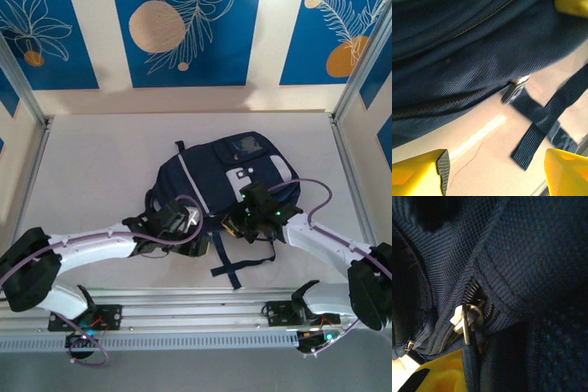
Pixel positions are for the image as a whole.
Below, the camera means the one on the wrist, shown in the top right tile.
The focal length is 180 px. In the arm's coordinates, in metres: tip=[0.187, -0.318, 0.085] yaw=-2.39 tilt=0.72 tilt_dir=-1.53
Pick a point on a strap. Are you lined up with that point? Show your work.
Strap: at (543, 124)
Where the gripper would land if it went straight down: (459, 136)
Offset right in the image: about 0.096 m
Offset up in the image: about 0.003 m
Image right, in the arm's axes = (cos(yaw), sin(yaw)) = (cos(-2.39), sin(-2.39)) = (-0.731, -0.683)
Image up, in the arm's axes = (-sin(yaw), cos(yaw)) = (0.683, -0.731)
Move = offset right * image right + offset up * image up = 0.096 * (-0.731, -0.683) + 0.003 * (0.683, -0.731) = (-0.068, -0.068) m
Goal = tip + move = (0.187, -0.318) + (-0.068, -0.068) = (0.119, -0.386) m
Distance to move = sqrt((-0.068)^2 + (-0.068)^2) = 0.096 m
Lined up (within 0.02 m)? 0.096 >= 0.02, so no
